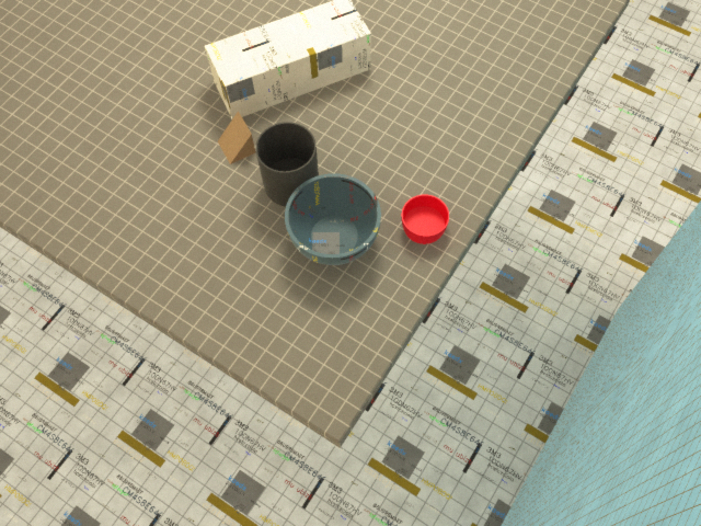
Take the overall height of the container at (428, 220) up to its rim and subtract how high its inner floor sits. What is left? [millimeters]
23

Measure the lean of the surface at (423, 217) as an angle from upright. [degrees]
90

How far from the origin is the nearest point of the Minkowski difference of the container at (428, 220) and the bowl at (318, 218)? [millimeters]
31

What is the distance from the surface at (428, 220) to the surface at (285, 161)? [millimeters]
211

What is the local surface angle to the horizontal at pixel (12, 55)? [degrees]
0

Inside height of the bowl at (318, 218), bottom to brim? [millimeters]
56

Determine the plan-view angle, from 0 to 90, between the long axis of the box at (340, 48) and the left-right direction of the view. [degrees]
24

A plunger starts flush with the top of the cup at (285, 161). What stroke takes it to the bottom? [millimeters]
78

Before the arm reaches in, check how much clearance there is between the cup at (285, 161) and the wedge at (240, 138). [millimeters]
33

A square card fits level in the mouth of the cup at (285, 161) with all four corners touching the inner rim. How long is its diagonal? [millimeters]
71

